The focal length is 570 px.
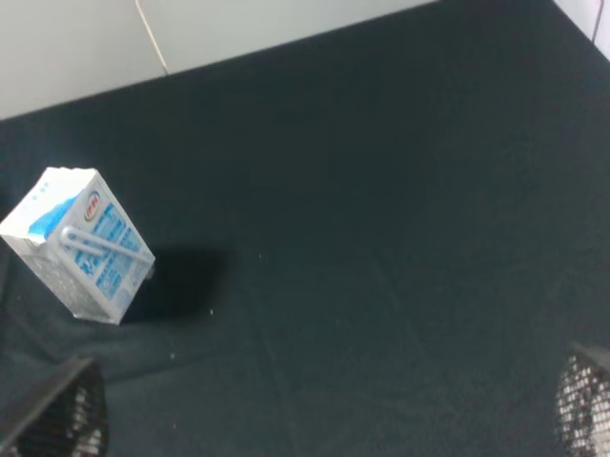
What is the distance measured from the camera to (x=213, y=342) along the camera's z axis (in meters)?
0.41

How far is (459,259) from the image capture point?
416 millimetres

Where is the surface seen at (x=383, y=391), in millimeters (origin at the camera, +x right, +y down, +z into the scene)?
(51, 101, 363)

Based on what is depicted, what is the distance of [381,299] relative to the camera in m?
0.41

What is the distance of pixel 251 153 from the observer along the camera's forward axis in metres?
0.54

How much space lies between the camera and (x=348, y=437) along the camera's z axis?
0.35 metres

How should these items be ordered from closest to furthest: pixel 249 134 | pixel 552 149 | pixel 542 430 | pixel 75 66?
pixel 542 430 < pixel 552 149 < pixel 249 134 < pixel 75 66

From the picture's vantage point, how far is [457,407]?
348 mm

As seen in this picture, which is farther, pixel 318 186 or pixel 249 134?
pixel 249 134

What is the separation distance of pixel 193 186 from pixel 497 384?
0.31 meters

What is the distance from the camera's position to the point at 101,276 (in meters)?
0.41

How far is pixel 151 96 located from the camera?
62.5 cm

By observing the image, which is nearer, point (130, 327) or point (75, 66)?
point (130, 327)

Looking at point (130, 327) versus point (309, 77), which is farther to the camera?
point (309, 77)

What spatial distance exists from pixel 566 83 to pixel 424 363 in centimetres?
30.4

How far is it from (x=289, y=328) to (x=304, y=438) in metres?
0.08

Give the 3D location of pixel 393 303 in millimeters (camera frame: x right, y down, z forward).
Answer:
(63, 50, 403)

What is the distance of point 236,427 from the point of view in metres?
0.37

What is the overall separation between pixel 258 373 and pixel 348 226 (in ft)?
0.45

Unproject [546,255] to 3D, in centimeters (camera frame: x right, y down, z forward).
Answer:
(17.0, 1.6, 40.5)

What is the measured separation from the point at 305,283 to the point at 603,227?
216 millimetres

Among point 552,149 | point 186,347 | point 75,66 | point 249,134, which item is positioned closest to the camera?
point 186,347

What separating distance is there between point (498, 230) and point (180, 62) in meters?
0.40
